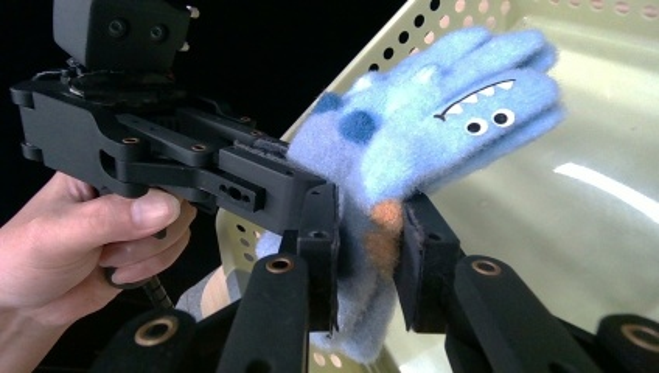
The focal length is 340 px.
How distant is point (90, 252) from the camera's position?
15.7 centimetres

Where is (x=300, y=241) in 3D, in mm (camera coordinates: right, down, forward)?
(-6, 11, 70)

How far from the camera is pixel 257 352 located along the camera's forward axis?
4.6 cm

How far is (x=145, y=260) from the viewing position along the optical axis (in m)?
0.183

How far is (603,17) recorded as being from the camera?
21.3 cm

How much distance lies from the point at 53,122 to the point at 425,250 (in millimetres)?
148

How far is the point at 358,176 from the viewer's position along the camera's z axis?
96mm

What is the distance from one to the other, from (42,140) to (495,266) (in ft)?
0.566

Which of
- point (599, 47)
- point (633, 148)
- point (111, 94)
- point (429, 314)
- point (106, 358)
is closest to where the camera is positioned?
point (106, 358)

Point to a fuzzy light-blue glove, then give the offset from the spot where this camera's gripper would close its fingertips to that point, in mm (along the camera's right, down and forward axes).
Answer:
(435,126), offset (20, -22, -23)

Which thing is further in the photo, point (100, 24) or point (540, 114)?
point (100, 24)

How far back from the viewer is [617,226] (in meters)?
0.170

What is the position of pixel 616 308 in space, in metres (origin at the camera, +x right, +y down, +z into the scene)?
(0.134, 0.057, 0.157)

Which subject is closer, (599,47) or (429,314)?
(429,314)

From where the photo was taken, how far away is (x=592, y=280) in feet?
0.547

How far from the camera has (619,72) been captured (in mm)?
203

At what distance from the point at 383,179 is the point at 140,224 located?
0.107m

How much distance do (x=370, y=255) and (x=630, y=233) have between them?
15.9 centimetres
